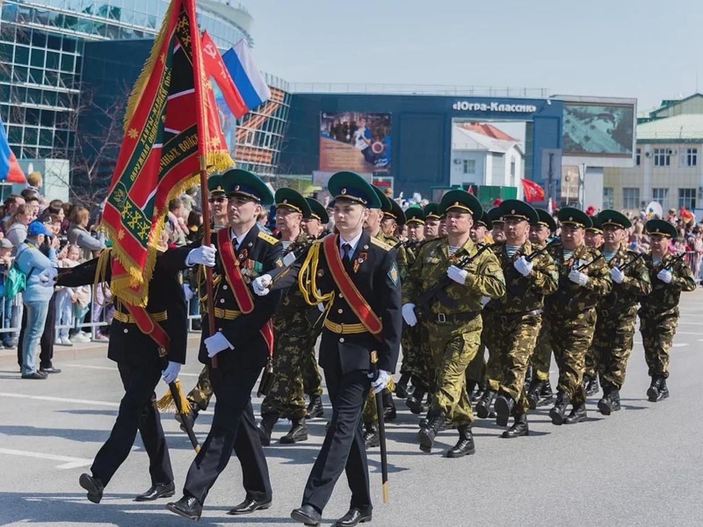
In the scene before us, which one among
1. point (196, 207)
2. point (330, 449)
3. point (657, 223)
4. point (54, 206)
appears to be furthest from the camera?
point (196, 207)

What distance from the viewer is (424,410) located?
1155 cm

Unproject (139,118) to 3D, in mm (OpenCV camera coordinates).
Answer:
(-1330, -910, 7242)

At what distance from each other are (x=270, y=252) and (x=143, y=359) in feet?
3.40

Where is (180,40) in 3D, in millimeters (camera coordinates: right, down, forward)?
(-1059, -1386, 7152)

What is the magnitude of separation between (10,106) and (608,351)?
3981 centimetres

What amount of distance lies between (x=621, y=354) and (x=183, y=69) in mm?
6329

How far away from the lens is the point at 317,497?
253 inches

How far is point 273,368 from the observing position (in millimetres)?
9609

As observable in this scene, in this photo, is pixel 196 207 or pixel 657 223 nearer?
pixel 657 223

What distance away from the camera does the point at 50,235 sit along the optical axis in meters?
13.5

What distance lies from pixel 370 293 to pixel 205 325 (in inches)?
43.3

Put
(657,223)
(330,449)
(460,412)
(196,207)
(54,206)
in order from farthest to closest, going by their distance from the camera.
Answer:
(196,207) > (54,206) > (657,223) > (460,412) > (330,449)

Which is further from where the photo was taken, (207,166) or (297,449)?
(297,449)

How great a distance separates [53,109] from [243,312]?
47790 millimetres

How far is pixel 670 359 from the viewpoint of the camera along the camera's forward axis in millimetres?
16078

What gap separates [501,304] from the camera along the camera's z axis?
10.4 metres

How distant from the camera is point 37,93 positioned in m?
51.8

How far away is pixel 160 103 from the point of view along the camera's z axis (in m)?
7.18

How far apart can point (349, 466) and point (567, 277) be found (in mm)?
4760

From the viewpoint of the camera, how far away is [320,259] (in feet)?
23.5

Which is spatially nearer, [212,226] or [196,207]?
[212,226]

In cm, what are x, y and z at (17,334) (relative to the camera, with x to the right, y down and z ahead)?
(-418, 89, 1442)
